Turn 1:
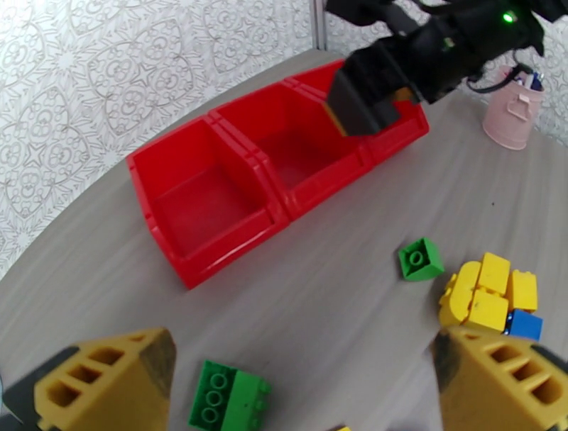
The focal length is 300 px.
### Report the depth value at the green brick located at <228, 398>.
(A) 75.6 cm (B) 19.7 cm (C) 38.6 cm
B

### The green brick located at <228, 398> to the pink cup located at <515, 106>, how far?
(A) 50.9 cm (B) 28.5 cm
A

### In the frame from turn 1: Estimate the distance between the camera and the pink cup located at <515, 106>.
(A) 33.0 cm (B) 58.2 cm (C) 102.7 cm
A

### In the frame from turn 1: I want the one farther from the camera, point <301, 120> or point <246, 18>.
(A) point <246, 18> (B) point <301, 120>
A

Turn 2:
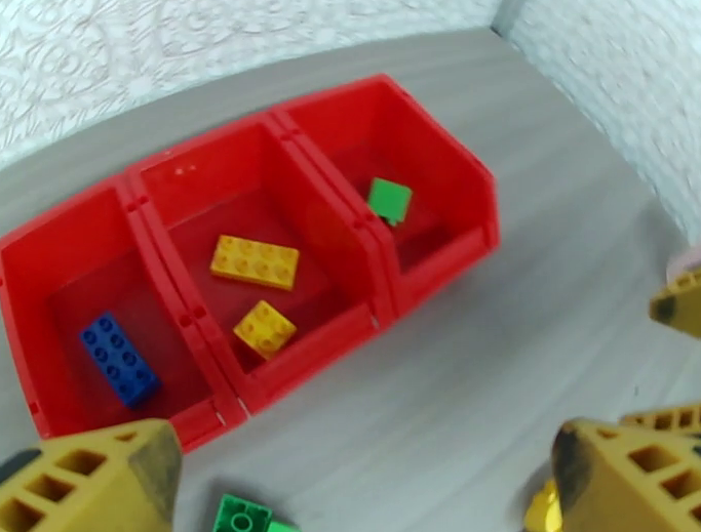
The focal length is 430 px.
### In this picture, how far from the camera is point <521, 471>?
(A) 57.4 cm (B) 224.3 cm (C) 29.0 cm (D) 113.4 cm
C

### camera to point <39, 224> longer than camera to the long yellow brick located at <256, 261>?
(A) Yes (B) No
B

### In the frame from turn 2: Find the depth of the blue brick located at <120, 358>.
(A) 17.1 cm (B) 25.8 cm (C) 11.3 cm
B

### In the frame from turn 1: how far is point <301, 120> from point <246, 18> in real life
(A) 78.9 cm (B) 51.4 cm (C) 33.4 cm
C

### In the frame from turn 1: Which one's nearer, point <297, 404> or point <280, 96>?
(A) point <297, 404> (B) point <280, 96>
A

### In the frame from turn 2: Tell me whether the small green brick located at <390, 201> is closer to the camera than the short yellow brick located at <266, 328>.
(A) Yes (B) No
B

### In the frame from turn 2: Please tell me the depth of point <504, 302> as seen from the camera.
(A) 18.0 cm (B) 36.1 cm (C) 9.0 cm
B

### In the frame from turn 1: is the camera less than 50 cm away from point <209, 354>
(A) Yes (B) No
A

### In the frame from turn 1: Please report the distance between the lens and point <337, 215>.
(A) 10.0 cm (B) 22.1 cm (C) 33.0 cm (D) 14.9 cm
C

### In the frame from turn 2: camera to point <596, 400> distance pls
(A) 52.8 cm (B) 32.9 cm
B

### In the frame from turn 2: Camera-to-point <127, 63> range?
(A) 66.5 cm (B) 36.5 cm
B

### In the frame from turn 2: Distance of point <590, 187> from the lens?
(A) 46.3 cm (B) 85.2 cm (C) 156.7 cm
A

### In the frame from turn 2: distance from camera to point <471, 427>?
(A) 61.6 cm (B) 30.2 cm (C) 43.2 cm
B

